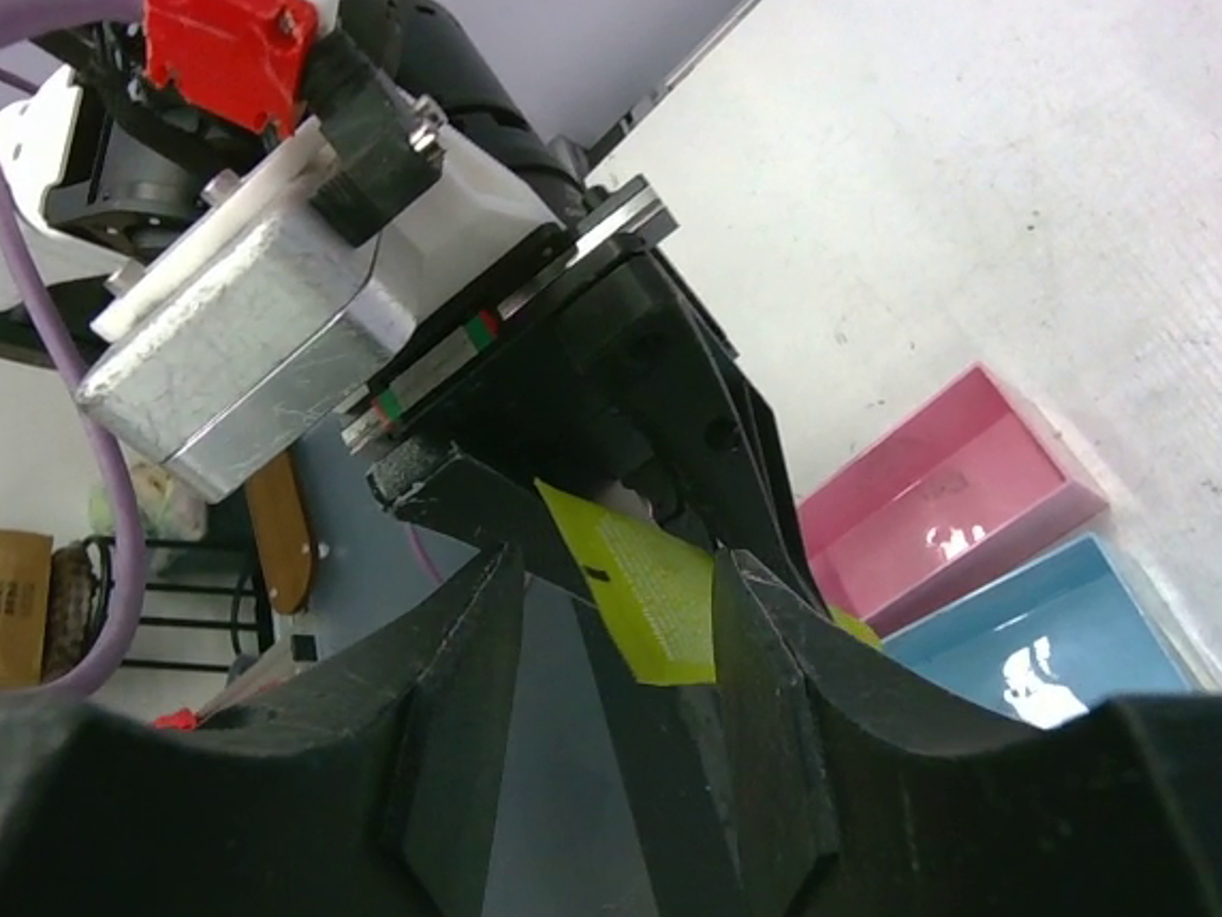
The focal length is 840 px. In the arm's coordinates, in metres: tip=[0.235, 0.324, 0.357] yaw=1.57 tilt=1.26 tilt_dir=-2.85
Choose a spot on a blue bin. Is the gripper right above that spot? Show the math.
Blue bin: pixel (1054, 635)
Going straight down, the gripper lands at: (1097, 653)
Gap right in the image ~ -0.018 m
Gap up in the image ~ 0.009 m
Image right, in the arm's axes = (cos(yaw), sin(yaw)) = (cos(1.57), sin(1.57)) = (0.001, 1.000)
Image up, in the arm's axes = (-sin(yaw), cos(yaw)) = (-1.000, 0.001)
Move = gap right * image right + gap up * image up = -0.018 * (0.001, 1.000) + 0.009 * (-1.000, 0.001) = (-0.009, -0.018) m
Target = tip + move = (0.235, 0.324) + (-0.009, -0.018) = (0.226, 0.306) m
Length of the move = sqrt((-0.009)**2 + (-0.018)**2) = 0.02012 m
Lined up (within 0.02 m)? 0.02012 >= 0.02, so no
